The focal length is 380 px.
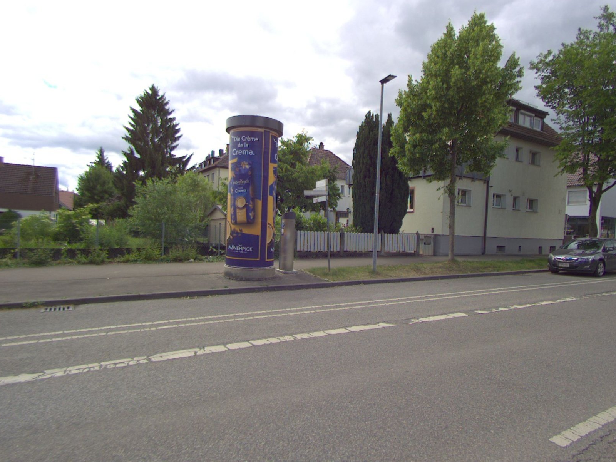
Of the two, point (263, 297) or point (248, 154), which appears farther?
point (248, 154)

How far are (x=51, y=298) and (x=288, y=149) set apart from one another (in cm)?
1645

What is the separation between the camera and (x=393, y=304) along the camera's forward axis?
24.8ft

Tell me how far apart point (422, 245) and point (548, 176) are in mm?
11667

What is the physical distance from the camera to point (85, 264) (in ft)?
34.1

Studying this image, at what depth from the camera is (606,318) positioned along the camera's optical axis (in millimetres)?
6795

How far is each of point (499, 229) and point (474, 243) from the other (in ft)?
7.84

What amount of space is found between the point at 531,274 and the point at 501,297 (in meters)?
6.18

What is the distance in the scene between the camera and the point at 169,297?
7.72 m

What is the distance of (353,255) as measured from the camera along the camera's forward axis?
1580 centimetres

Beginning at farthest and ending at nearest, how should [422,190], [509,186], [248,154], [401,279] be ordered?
[509,186], [422,190], [401,279], [248,154]

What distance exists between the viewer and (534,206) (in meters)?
24.7

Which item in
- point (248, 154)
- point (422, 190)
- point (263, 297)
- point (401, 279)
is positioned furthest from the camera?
point (422, 190)

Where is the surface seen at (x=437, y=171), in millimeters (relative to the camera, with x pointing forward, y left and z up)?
(15845, -5400, 2358)

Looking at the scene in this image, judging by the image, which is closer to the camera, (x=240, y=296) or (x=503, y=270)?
(x=240, y=296)

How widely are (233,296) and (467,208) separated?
1679 cm

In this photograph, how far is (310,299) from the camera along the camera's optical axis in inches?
311

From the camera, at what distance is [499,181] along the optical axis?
22.5m

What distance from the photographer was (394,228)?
18.8 meters

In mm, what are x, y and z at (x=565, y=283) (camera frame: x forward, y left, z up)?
(11423, -7692, -1513)

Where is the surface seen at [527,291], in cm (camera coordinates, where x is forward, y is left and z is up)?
(978, -564, -150)

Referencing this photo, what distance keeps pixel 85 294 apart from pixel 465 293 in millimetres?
8418

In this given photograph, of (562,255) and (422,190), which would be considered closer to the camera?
(562,255)
